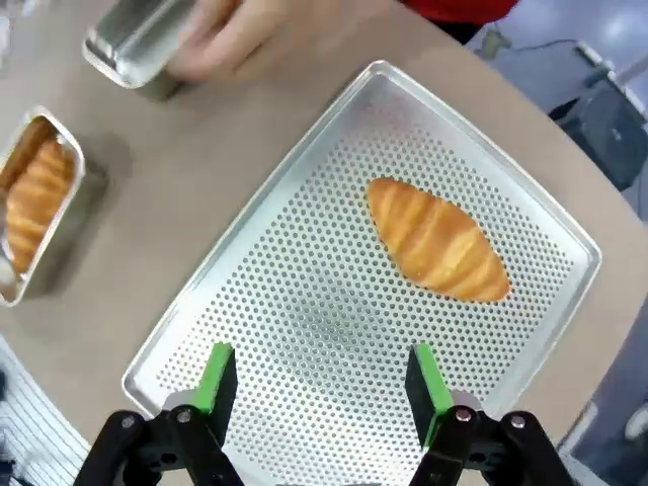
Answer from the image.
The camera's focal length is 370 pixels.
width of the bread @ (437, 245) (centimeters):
7.0
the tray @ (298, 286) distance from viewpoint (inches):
12.5
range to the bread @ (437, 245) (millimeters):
269
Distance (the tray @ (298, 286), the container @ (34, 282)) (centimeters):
27.3
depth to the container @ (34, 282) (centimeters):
29.0
